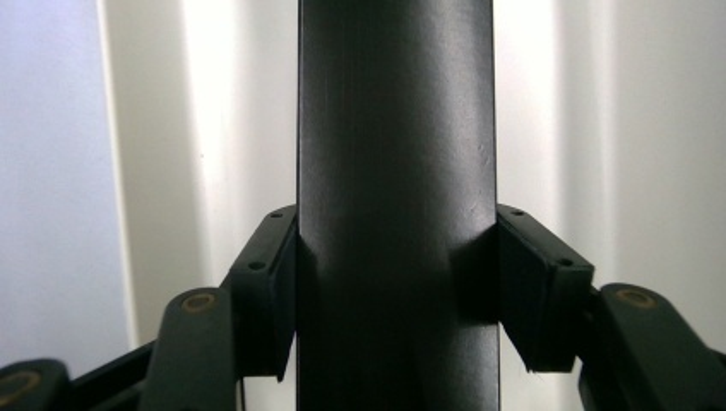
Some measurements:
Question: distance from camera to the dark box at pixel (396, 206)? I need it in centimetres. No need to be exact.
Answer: Along the camera's viewing axis, the dark box at pixel (396, 206) is 8 cm out.

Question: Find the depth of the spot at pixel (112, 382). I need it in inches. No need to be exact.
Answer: Relative to the camera, the spot at pixel (112, 382) sits at a depth of 2 in.

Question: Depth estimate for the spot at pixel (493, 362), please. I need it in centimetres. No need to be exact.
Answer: The range from the camera to the spot at pixel (493, 362) is 8 cm.

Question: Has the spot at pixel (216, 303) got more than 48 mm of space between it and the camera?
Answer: Yes

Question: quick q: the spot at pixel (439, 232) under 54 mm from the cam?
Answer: No

